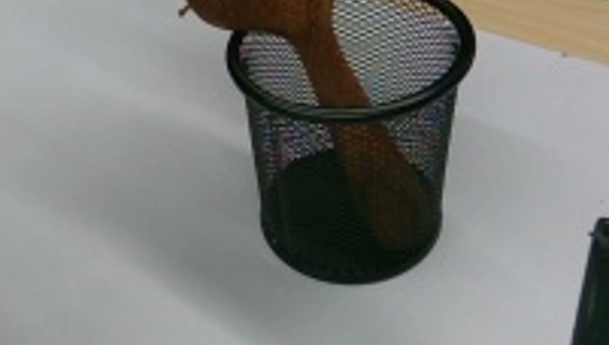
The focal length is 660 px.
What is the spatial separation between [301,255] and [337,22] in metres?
0.101

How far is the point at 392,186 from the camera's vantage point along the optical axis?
0.255m

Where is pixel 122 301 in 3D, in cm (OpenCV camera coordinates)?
(-8.3, 5.9, 29.0)

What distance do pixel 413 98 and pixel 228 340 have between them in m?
0.126

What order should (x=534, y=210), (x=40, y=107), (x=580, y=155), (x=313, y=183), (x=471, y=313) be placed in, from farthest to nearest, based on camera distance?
(x=40, y=107), (x=580, y=155), (x=534, y=210), (x=471, y=313), (x=313, y=183)

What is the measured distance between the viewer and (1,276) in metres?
0.301

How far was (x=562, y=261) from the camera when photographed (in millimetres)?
297

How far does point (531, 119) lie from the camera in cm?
36.1

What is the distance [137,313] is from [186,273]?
2.9 centimetres

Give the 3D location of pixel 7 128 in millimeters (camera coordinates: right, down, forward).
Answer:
(-181, -27, 382)

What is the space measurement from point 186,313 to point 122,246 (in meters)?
0.052

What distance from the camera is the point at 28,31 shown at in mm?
458

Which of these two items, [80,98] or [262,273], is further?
[80,98]

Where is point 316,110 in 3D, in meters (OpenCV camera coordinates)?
(0.003, -0.021, 0.225)

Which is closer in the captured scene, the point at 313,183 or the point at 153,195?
the point at 313,183

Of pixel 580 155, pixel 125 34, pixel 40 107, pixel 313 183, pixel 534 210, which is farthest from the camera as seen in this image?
pixel 125 34

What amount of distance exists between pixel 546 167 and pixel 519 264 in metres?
0.062

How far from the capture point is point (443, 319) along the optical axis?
27.9cm

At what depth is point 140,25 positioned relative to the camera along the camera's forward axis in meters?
0.451

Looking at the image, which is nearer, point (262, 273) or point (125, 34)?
point (262, 273)

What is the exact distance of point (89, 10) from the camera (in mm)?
472

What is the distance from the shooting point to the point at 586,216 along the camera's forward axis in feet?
1.027

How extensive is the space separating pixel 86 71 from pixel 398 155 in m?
0.255
